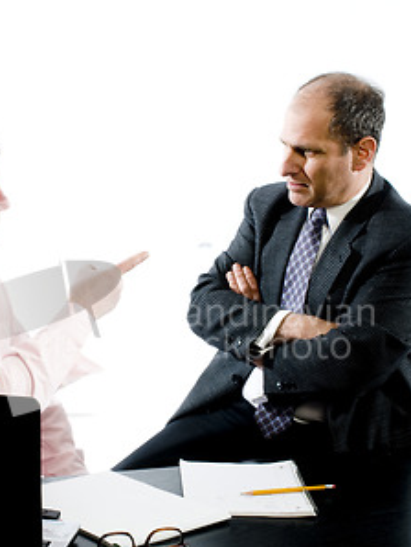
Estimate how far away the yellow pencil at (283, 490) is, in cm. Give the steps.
Edge pixels: (241, 494), (336, 486)
True size across the line of sight ≈ 17.0 cm
Size in pixels = √((336 − 241)² + (494 − 486)²) = 95 px
Focal length ≈ 800 px
Distance from the camera = focal length × true size ÷ size in pixels = 800 × 17.0 ÷ 95 = 143.2 cm
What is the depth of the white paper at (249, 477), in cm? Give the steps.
Edge pixels: (182, 495), (310, 495)
True size across the line of sight ≈ 23.5 cm
Size in pixels = 310 − 182 = 128 px
Distance from the camera = focal length × true size ÷ size in pixels = 800 × 23.5 ÷ 128 = 146.9 cm
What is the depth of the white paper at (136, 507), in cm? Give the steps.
Edge pixels: (42, 487), (230, 517)
True size across the line of sight ≈ 32.2 cm
Size in pixels = √((230 − 42)² + (517 − 487)²) = 190 px
Distance from the camera = focal length × true size ÷ size in pixels = 800 × 32.2 ÷ 190 = 135.6 cm
